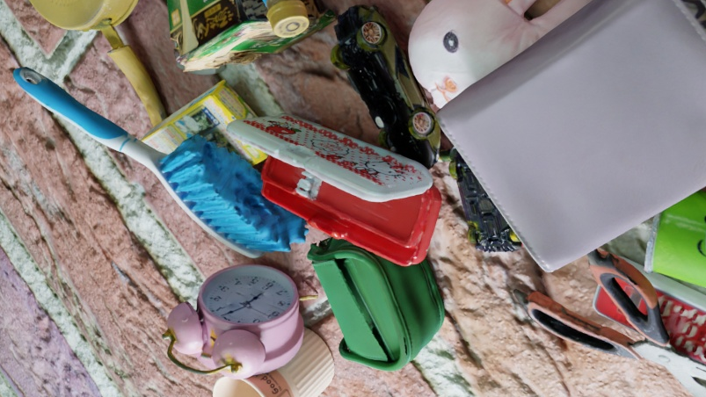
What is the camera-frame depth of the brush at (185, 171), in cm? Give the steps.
Edge pixels: (28, 67), (269, 251)
True size parallel to the image plane ~ 30.0 cm
Size in the image = sqrt((269 - 28)**2 + (251 - 67)**2) = 303 px
Focal length ~ 810 px
Distance = focal length * true size / size in the image = 810 * 30.0 / 303 = 80.2 cm
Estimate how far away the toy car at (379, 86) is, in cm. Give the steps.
Edge pixels: (342, 13), (430, 168)
True size parallel to the image plane ~ 15.6 cm
Size in the image = sqrt((430 - 342)**2 + (168 - 13)**2) = 178 px
Distance = focal length * true size / size in the image = 810 * 15.6 / 178 = 71.0 cm
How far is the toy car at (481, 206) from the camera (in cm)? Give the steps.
Edge pixels: (450, 152), (517, 249)
True size parallel to the image plane ~ 10.2 cm
Size in the image = sqrt((517 - 450)**2 + (249 - 152)**2) = 118 px
Distance = focal length * true size / size in the image = 810 * 10.2 / 118 = 70.0 cm
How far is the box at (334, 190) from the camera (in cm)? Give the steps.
Edge pixels: (227, 132), (436, 222)
True size parallel to the image plane ~ 20.2 cm
Size in the image = sqrt((436 - 227)**2 + (222 - 132)**2) = 228 px
Distance = focal length * true size / size in the image = 810 * 20.2 / 228 = 71.8 cm
